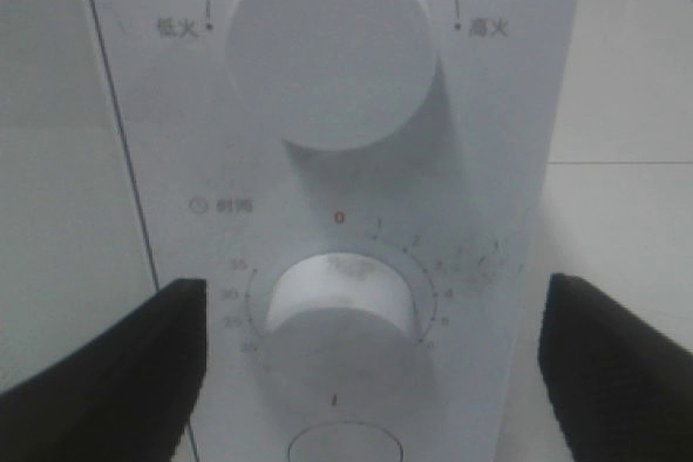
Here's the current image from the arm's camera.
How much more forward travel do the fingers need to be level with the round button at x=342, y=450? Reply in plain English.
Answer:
To be level with the round button at x=342, y=450, the gripper must still advance 1.4 in.
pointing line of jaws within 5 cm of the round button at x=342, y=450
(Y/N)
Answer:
N
